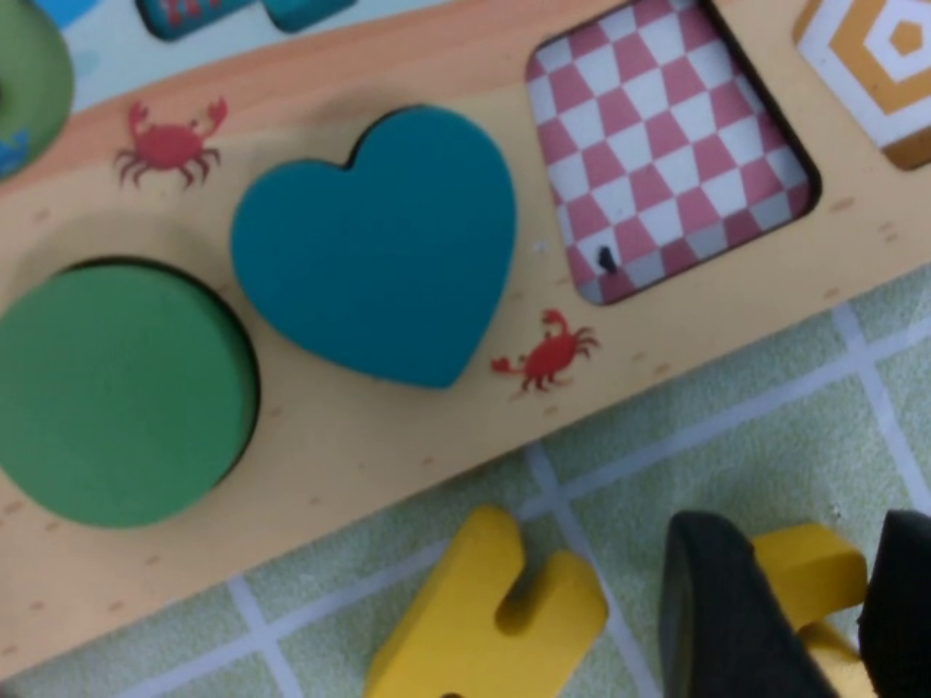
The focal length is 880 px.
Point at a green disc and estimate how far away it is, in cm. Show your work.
Location: (118, 394)
Edge pixels: (129, 263), (129, 527)
Size in the image = 527 - 263 = 264 px
Physical size ≈ 3.3 cm
Distance = focal length · physical size / size in the image = 880 · 3.3 / 264 = 11.0 cm
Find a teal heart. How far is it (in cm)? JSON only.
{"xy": [380, 247], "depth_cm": 10.8}
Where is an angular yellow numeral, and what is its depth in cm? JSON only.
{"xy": [488, 618], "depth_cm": 11.6}
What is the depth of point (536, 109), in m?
0.115
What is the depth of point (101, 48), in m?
0.112
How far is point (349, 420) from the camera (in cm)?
11.7
